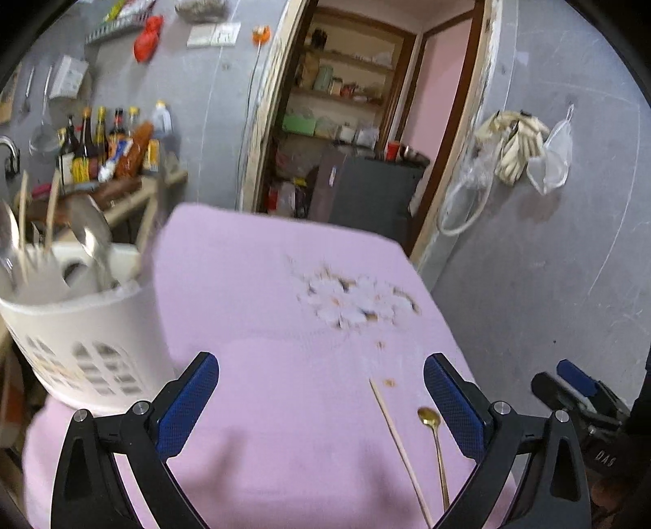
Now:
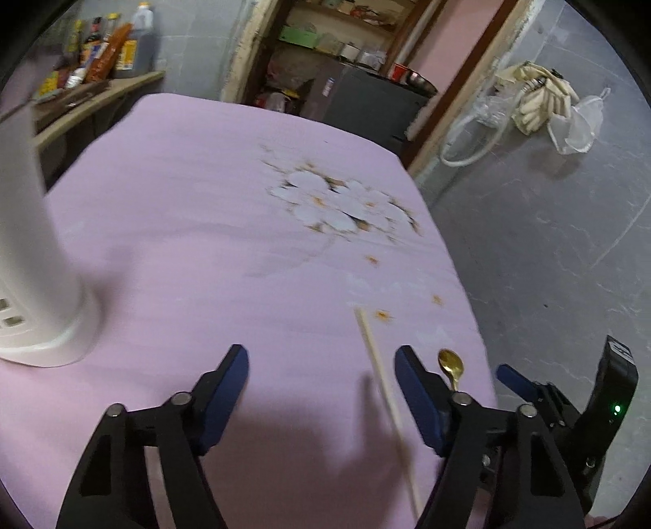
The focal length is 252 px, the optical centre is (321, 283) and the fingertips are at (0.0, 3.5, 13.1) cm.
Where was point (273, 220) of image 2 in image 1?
[302, 322]
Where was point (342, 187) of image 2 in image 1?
[354, 287]
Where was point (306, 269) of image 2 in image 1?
[330, 359]
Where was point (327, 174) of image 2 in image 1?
[341, 276]
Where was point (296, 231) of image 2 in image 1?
[320, 329]
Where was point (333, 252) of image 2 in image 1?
[350, 342]
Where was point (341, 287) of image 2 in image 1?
[358, 370]
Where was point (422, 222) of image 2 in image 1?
[421, 303]
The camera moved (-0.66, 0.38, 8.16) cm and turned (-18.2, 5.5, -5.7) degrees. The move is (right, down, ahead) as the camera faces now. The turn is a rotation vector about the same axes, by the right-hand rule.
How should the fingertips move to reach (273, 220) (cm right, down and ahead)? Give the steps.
In image 1: (302, 322)
Lens distortion: too large to triangulate
Depth by eye ~ 20.7 cm
Right of the camera ~ -4.1 cm
Down from the camera ~ -5.4 cm
From the fingertips = (right, down, depth) - fingertips = (-4.1, -5.4, 20.7) - (0.0, 3.5, 13.1) = (-4.1, -8.9, 7.6) cm
Between the fingers? no
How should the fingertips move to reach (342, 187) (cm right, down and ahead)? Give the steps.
In image 1: (354, 287)
Lens distortion: too large to triangulate
Depth by eye ~ 28.6 cm
Right of the camera ~ 2.6 cm
Down from the camera ~ -11.5 cm
From the fingertips = (right, down, depth) - fingertips = (2.6, -11.5, 28.6) - (0.0, 3.5, 13.1) = (2.6, -15.0, 15.5) cm
Between the fingers? no
